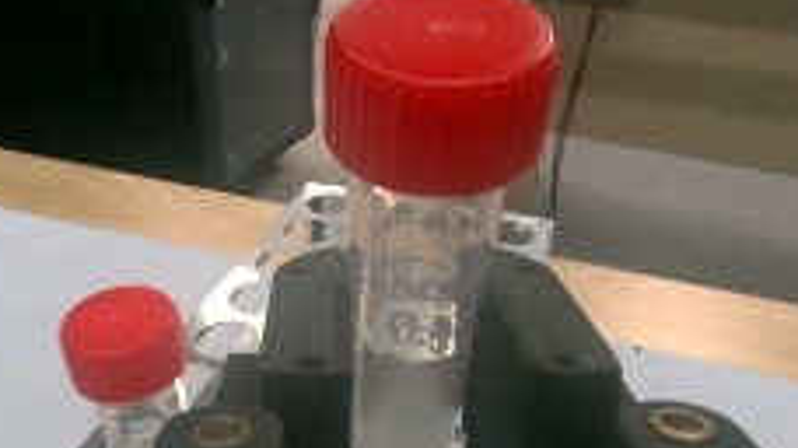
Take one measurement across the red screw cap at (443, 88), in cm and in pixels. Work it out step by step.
Physical size ≈ 1.8 cm
Edge pixels: (328, 84), (552, 93)
Size in pixels = √((552 − 328)² + (93 − 84)²) = 224 px
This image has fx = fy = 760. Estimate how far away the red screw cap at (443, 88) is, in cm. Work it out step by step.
Depth = focal length × physical size ÷ size in pixels = 760 × 1.8 ÷ 224 = 6.1 cm
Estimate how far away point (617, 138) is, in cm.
143.2
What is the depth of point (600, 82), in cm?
138.5
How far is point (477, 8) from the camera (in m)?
0.063
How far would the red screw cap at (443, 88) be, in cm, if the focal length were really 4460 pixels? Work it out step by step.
Depth = focal length × physical size ÷ size in pixels = 4460 × 1.8 ÷ 224 = 35.8 cm
